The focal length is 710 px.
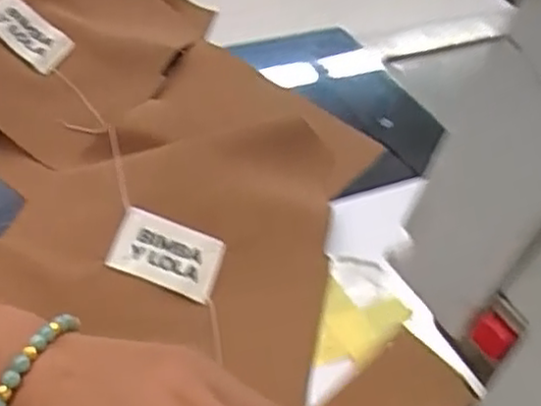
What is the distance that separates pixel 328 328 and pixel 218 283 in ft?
0.220

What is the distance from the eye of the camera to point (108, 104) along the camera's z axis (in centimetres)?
48.7

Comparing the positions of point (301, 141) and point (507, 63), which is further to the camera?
point (301, 141)

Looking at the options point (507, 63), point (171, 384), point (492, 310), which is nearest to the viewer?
point (507, 63)

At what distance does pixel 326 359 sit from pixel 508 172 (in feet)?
0.621

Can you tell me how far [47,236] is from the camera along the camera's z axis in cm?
39.2

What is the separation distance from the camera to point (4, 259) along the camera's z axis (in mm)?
378

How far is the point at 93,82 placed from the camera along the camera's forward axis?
0.487 meters

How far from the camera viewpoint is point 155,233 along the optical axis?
0.400m

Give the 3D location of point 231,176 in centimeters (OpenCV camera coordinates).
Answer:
(-2.4, -1.6, 43.3)

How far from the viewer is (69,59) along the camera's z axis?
1.572ft

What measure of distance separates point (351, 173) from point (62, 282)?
0.223 meters

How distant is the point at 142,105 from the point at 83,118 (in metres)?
0.044

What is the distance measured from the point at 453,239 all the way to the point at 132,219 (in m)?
0.202

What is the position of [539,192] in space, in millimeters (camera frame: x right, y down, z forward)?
(81, -3, 225)

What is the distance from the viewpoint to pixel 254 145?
17.93 inches

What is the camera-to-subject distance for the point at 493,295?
0.249 m

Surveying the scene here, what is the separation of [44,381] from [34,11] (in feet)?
0.960

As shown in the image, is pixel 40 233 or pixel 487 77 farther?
pixel 40 233

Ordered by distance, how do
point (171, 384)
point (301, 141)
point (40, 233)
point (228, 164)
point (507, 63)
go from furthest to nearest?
point (301, 141), point (228, 164), point (40, 233), point (171, 384), point (507, 63)

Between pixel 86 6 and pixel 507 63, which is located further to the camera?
pixel 86 6

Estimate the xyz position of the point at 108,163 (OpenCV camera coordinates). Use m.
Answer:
(-0.102, -0.025, 0.435)

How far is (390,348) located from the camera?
0.401 metres
